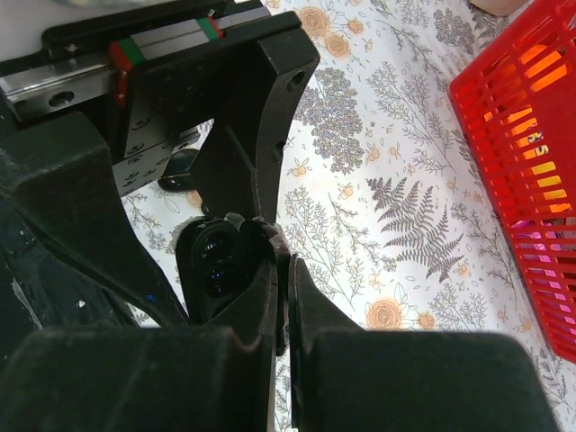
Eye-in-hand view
**Question:** how far is it point (495, 299) to point (528, 265)
In centimeters, please. Leave out the unit.
**Answer:** 5.7

**Question:** I'm wondering how far point (454, 132) is from point (274, 93). In centimeters, please. Leave out the unit.
**Answer:** 41.7

**Question:** How far into the scene is point (528, 265), counting from the camera? In centimeters, please. Leave out the unit.
**Answer:** 43.2

**Question:** Camera-wise, point (498, 200) or point (274, 93), which is closer?
**Answer:** point (274, 93)

**Question:** Say how far point (492, 30) is from point (498, 200). In centimeters, please. Leave out the unit.
**Answer:** 24.7

**Question:** From where this photo was taken, how far away is point (394, 259)? In centimeters, please. Leave out the unit.
**Answer:** 42.3

